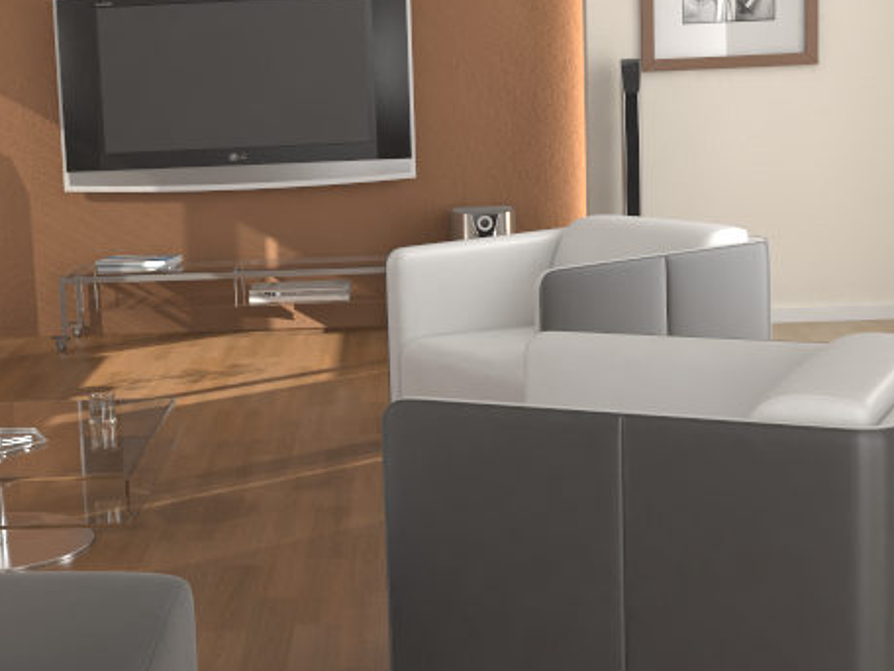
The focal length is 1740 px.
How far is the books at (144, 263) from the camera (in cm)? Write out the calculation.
Edge pixels: (94, 264), (182, 263)
True span ≈ 39.4 cm
Span in the image = √((182 - 94)² + (264 - 263)²) = 88 px
Depth = focal length · true span / span in the image = 1740 · 39.4 / 88 = 779.0 cm
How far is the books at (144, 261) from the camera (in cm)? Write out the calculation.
Edge pixels: (94, 264), (182, 262)
True span ≈ 39.3 cm
Span in the image = √((182 - 94)² + (264 - 262)²) = 88 px
Depth = focal length · true span / span in the image = 1740 · 39.3 / 88 = 777.1 cm
